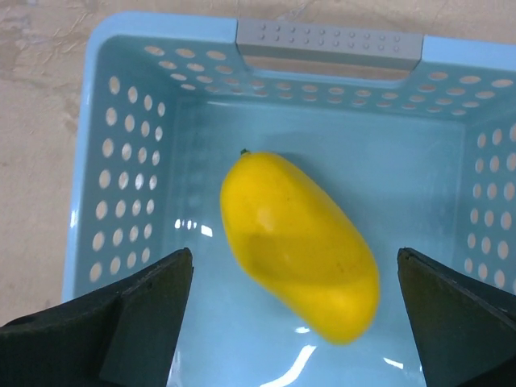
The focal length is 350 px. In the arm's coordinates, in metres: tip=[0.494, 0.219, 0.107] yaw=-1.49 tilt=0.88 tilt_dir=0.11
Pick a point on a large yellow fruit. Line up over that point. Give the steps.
Large yellow fruit: at (301, 250)
Going straight down, the gripper lands at: (297, 253)
Gap right in the image ~ 0.002 m
Gap up in the image ~ 0.002 m
Image right, in the arm's axes = (cos(yaw), sin(yaw)) = (cos(-1.49), sin(-1.49)) = (0.081, -0.997)
Image up, in the arm's axes = (-sin(yaw), cos(yaw)) = (0.997, 0.081)
Move = gap right * image right + gap up * image up = 0.002 * (0.081, -0.997) + 0.002 * (0.997, 0.081) = (0.002, -0.002) m
New position = tip + move = (0.494, 0.219) + (0.002, -0.002) = (0.496, 0.217) m
Distance to move = sqrt(0.002**2 + (-0.002)**2) = 0.003 m
Lined up to begin with (within 0.02 m)? 0.003 < 0.02, so yes
